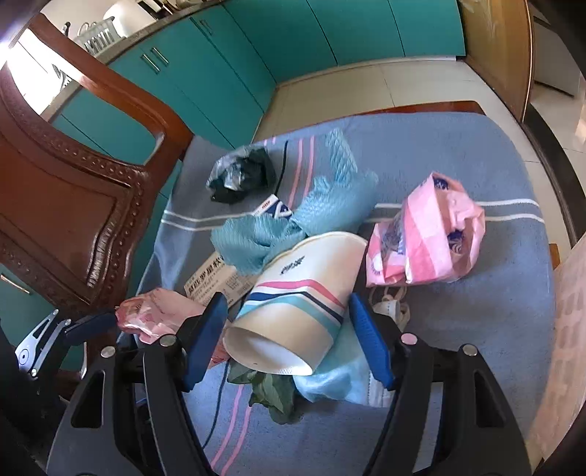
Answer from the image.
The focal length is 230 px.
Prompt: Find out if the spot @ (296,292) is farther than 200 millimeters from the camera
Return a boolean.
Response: false

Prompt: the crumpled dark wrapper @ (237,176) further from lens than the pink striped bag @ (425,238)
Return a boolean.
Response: true

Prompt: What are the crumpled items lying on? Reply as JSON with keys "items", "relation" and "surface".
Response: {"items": "crumpled items", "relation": "on", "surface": "table with a blue-grey striped cloth"}

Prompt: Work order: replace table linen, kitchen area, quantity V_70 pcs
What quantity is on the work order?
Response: The work order lists a quantity of V_70 pcs.

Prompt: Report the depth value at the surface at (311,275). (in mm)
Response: 113 millimeters or so.

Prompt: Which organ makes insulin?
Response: The pancreas

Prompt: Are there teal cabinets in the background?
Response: Yes, there are teal cabinets in the background.

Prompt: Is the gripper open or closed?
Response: Open, jaws apart

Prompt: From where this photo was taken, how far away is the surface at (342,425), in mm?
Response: Looks like 110 millimeters.

